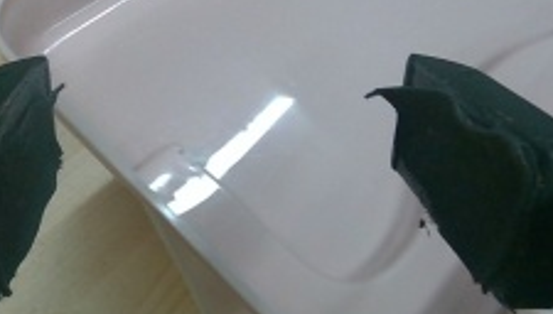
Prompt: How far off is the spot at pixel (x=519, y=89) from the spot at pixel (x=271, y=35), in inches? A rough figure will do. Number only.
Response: 3

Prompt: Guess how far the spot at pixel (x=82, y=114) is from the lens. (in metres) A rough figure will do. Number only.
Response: 0.16

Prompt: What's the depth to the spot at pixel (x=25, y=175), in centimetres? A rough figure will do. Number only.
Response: 8

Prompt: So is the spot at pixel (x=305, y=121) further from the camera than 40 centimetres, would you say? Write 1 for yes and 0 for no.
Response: 0

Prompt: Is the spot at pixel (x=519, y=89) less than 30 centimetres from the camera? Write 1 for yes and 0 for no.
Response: 1

